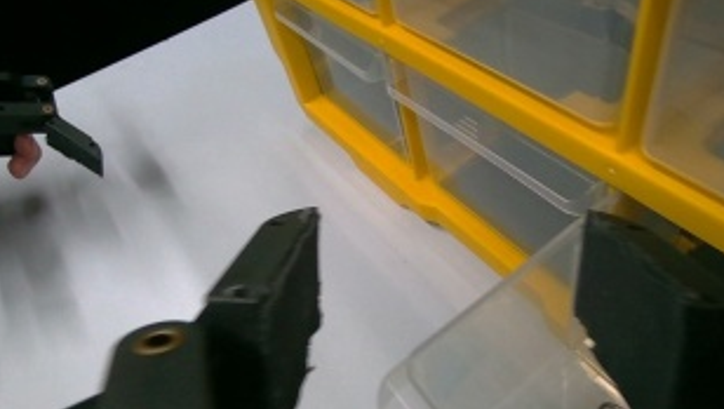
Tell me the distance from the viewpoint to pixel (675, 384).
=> 6.9 cm
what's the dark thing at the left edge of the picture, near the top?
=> it looks like part of another black gripper.
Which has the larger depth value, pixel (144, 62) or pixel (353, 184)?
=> pixel (144, 62)
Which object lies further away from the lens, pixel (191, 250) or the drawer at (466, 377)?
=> pixel (191, 250)
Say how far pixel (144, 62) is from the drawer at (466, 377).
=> 48.6 cm
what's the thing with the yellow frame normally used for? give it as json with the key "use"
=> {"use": "storing small items"}
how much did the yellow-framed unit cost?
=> can't tell from the photo
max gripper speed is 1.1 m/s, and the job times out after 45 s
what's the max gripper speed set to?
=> 1.1 m/s
